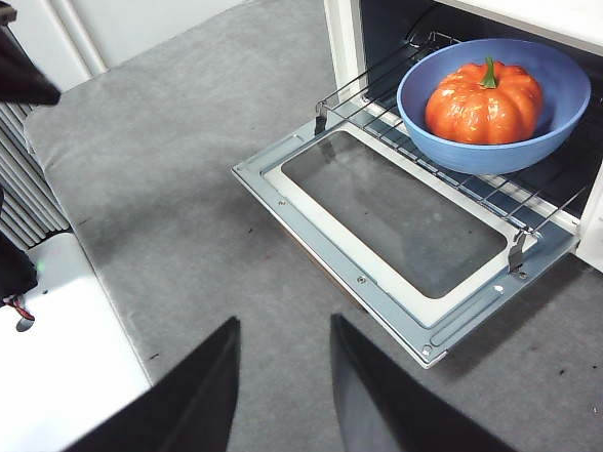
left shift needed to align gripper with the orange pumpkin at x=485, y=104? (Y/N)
N
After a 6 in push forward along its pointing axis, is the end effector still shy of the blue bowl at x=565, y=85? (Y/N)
Y
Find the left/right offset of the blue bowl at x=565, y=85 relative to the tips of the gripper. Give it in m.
right: 0.202
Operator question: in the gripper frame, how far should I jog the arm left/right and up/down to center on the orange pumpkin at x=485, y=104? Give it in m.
right: 0.147 and up: 0.029
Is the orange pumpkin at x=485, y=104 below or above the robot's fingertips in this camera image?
above
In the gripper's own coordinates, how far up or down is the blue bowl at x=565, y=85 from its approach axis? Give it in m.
up: 0.042
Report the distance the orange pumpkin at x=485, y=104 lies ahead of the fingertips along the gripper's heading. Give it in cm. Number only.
24.1
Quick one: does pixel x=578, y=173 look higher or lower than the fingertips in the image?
higher
